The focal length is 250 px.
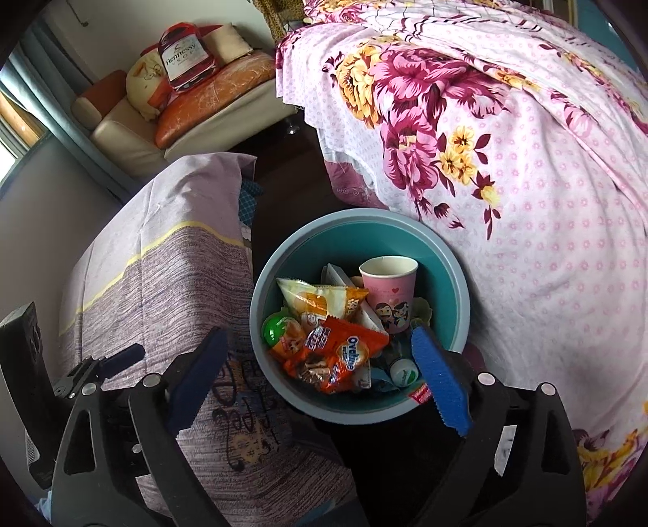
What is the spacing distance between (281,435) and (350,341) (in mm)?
154

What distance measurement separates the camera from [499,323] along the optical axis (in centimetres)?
20.2

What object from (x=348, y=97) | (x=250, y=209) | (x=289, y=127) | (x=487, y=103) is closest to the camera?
(x=487, y=103)

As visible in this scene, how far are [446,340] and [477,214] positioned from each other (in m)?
0.134

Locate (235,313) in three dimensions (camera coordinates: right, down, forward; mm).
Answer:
(-109, 68, 304)

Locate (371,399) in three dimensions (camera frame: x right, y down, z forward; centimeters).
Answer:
(5.8, 15.4, 24.3)

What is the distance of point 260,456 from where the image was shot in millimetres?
184

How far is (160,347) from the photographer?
23.4cm

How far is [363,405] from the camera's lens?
0.735 ft

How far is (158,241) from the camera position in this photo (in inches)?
12.22

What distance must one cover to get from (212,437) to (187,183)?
36.6 centimetres

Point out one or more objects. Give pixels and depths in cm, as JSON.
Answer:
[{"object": "pink paper cup", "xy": [391, 292], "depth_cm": 28.0}, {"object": "orange Ovaltine wrapper", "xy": [344, 357], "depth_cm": 22.0}, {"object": "yellow snack bag", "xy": [312, 296], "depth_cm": 28.6}, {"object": "purple woven cloth", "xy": [162, 292], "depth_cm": 26.8}, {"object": "green cap", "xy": [273, 328], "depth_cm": 26.2}, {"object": "round teal bin", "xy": [446, 276], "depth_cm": 24.7}]

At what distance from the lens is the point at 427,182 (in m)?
0.225

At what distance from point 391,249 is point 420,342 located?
226 millimetres

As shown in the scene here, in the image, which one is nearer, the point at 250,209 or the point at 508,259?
the point at 508,259

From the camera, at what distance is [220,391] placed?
20.1 cm

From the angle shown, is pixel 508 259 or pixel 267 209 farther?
pixel 267 209

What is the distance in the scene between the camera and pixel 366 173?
44.5 centimetres
